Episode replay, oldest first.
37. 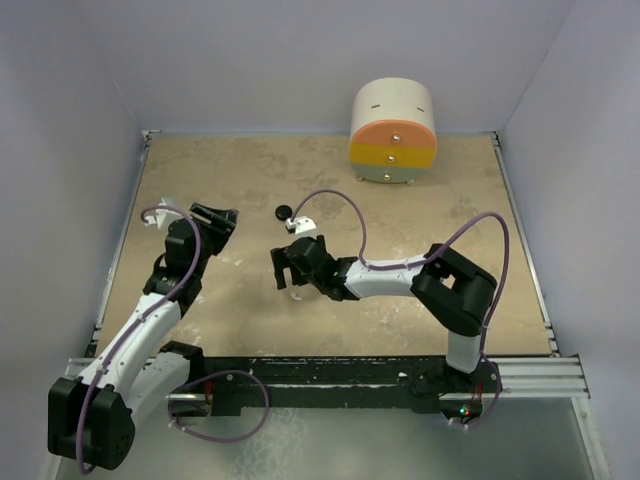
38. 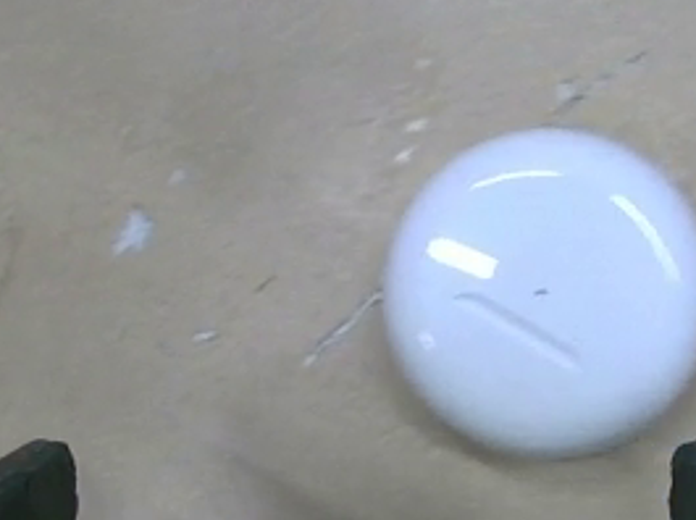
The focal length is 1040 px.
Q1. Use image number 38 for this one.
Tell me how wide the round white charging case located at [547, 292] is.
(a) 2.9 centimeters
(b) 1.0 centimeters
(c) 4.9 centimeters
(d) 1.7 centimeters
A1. c

